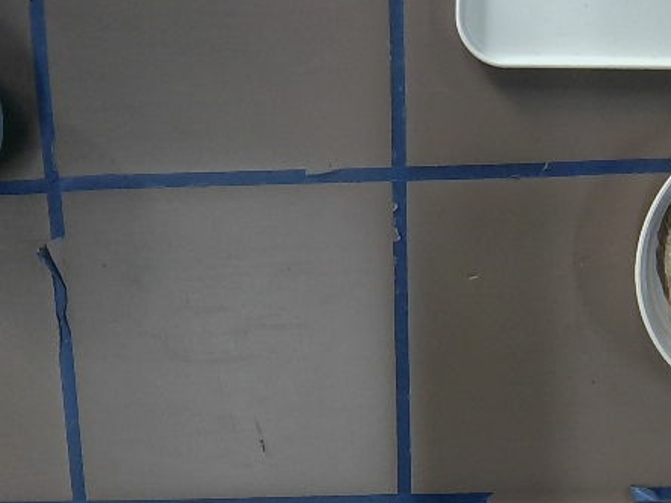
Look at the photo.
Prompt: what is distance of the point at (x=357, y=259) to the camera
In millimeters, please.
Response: 492 millimeters

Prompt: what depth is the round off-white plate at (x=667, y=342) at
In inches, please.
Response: 18.2 inches

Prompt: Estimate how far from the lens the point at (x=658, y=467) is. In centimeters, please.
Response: 49.6 centimeters

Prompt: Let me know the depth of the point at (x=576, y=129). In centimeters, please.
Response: 47.3 centimeters

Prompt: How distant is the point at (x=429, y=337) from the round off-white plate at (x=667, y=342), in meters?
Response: 0.160 meters

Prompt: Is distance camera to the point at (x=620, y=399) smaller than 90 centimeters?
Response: yes

